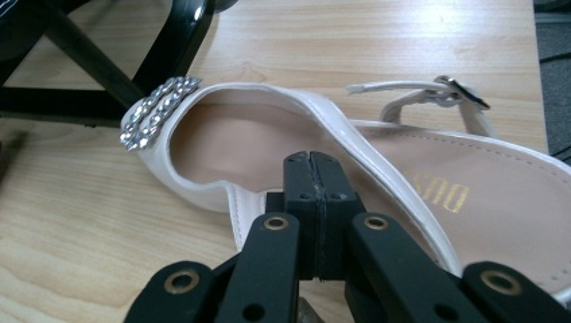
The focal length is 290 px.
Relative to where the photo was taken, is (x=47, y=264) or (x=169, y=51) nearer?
(x=47, y=264)

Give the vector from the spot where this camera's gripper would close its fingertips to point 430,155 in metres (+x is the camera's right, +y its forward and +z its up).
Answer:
(0.064, 0.033, 0.012)

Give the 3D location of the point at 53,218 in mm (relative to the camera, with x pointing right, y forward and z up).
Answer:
(-166, 209, -41)

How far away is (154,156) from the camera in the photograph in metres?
0.167

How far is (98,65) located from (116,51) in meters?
0.130

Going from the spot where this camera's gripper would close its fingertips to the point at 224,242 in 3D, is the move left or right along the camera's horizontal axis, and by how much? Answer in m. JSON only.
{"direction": "left", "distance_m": 0.043}

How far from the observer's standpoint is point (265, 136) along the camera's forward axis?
0.177 m

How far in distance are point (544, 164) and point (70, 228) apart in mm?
270

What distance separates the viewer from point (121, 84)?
19.2 cm

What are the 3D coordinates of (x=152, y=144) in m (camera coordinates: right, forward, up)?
(-0.075, 0.167, 0.010)

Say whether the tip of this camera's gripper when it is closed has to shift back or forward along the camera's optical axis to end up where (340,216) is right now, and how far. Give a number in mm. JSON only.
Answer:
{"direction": "back", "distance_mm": 33}

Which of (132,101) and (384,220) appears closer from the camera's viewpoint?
(384,220)

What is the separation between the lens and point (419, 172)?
14.6 cm

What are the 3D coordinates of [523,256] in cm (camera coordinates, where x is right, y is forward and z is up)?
(8.8, 10.7, -3.5)

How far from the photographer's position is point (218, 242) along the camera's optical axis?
0.168 m

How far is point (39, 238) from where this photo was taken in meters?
0.203

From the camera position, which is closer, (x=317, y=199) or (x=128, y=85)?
(x=317, y=199)

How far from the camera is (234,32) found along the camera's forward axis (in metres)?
0.253

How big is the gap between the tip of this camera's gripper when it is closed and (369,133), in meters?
0.071

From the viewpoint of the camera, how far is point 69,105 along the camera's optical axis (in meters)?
0.245

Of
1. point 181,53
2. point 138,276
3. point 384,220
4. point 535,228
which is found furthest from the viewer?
point 181,53

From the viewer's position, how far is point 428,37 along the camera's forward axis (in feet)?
0.647

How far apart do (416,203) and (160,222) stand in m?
0.150

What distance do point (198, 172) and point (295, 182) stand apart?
107 mm

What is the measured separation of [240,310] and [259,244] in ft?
0.060

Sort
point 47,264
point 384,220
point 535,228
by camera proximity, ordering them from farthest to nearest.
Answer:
point 47,264 > point 535,228 > point 384,220

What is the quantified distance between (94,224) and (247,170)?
115 mm
